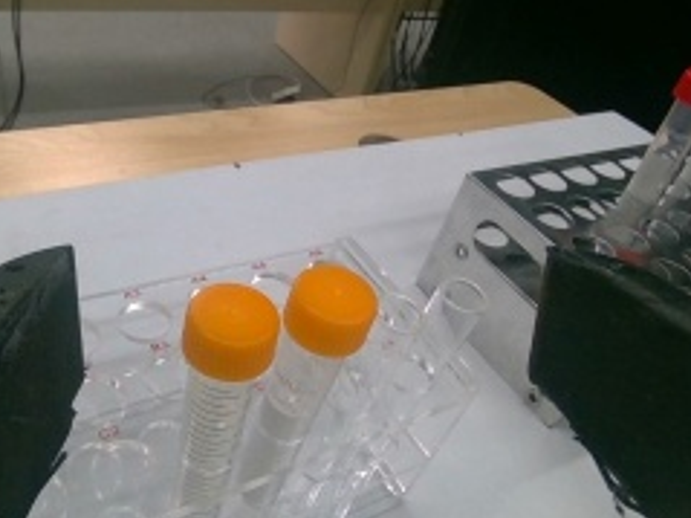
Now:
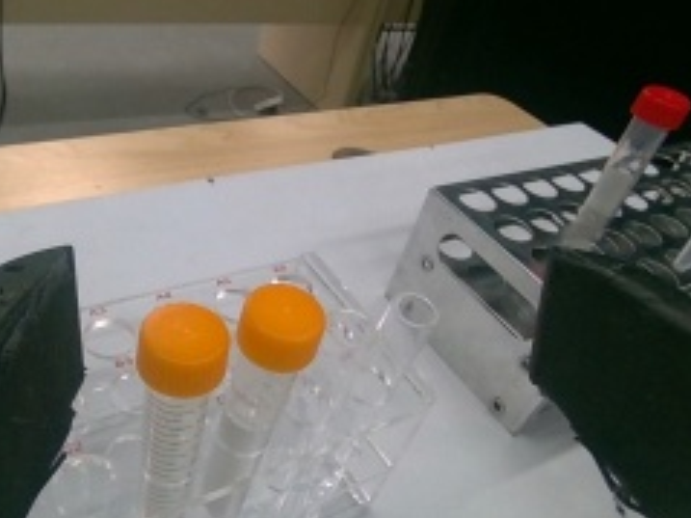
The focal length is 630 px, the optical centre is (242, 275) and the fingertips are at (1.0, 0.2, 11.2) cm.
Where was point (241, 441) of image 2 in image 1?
[283, 428]
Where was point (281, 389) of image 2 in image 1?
[326, 375]
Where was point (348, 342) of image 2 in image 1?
[392, 329]
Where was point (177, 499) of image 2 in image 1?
[216, 487]
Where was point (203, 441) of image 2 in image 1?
[245, 427]
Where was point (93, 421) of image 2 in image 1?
[128, 405]
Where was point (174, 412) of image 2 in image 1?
[219, 396]
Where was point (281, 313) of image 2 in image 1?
[333, 296]
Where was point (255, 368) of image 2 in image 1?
[302, 353]
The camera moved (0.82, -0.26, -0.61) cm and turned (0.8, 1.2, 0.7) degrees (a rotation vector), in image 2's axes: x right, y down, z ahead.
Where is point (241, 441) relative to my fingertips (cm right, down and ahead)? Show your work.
Match in image 1: (283, 428)
Lens distortion: small
With the camera's turn undone = (283, 428) rotated by (-0.8, -1.2, -0.7) degrees = (272, 437)
Parallax in x = 272 - 241 = 31 px
Pixels from centre = 272 - 242 = 30 px
Depth = (focal length * move right - pixels from centre * move ahead) / parallax = (630 * 0.82 - 30 * (-0.61)) / 31 = (516.6 - (-18.3)) / 31 = 534.9 / 31 = 17.3 cm
Right of the camera = (x - centre x) * depth / focal length = (241 - 242) * 17.3 / 630 = 0.0 cm
Down from the camera = (y - centre y) * depth / focal length = (441 - 275) * 17.3 / 630 = 4.6 cm
From the fingertips = (right, down, depth) - fingertips = (0.0, 4.6, 17.3) - (1.0, 0.2, 11.2) = (-1.0, 4.4, 6.1) cm
Between the fingers? no
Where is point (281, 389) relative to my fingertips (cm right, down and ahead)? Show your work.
Match in image 1: (326, 375)
Lens distortion: small
With the camera's turn undone = (326, 375) rotated by (-0.8, -1.2, -0.7) degrees = (314, 383)
Parallax in x = 314 - 281 = 33 px
Pixels from centre = 314 - 242 = 72 px
Depth = (focal length * move right - pixels from centre * move ahead) / parallax = (630 * 0.82 - 72 * (-0.61)) / 33 = (516.6 - (-43.92)) / 33 = 560.52 / 33 = 17.0 cm
Right of the camera = (x - centre x) * depth / focal length = (281 - 242) * 17.0 / 630 = 1.1 cm
Down from the camera = (y - centre y) * depth / focal length = (389 - 275) * 17.0 / 630 = 3.1 cm
From the fingertips = (right, down, depth) - fingertips = (1.1, 3.1, 17.0) - (1.0, 0.2, 11.2) = (0.1, 2.9, 5.8) cm
Between the fingers? no
